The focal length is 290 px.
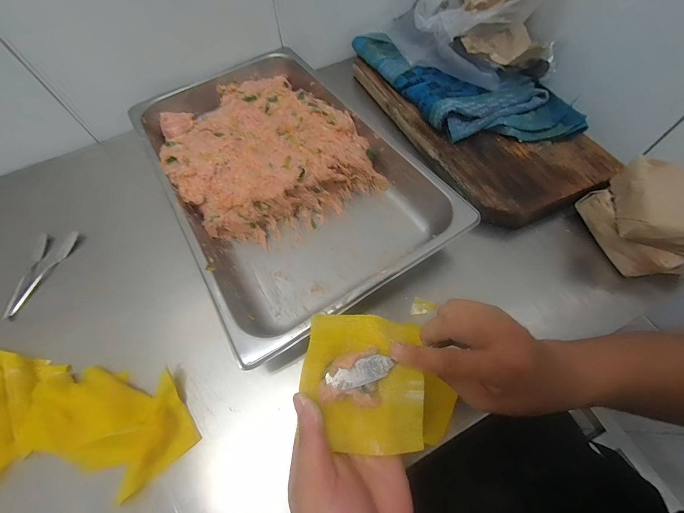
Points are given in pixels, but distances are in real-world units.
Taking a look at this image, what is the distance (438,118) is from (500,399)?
38.9 centimetres

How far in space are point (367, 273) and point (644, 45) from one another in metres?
0.590

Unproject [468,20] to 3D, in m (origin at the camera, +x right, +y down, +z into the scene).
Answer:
(0.181, -0.338, 0.416)

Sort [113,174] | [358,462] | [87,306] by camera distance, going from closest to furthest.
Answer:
[358,462] → [87,306] → [113,174]

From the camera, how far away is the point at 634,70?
0.517m

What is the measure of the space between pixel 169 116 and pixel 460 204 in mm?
525

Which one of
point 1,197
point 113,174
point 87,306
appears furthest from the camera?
point 113,174

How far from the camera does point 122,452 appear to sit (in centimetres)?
29.4

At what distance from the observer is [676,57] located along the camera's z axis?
452mm

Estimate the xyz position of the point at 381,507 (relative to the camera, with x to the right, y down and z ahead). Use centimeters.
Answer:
(2.6, 16.5, 19.1)

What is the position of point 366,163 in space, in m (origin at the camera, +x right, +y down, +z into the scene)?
(0.037, -0.139, 0.436)

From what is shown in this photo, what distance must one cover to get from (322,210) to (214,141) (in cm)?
18.7

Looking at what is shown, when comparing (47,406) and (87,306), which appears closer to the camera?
(47,406)

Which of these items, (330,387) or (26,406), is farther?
(26,406)

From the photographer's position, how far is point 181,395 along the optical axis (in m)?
0.331

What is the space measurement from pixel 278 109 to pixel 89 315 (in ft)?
1.388

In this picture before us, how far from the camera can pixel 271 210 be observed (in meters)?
0.430

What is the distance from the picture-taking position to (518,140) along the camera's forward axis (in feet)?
1.468

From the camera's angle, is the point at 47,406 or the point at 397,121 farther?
the point at 397,121

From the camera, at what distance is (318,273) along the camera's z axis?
0.398 m

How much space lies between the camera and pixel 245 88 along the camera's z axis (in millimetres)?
547

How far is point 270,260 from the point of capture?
41.3cm

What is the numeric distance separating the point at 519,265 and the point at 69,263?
2.137 feet
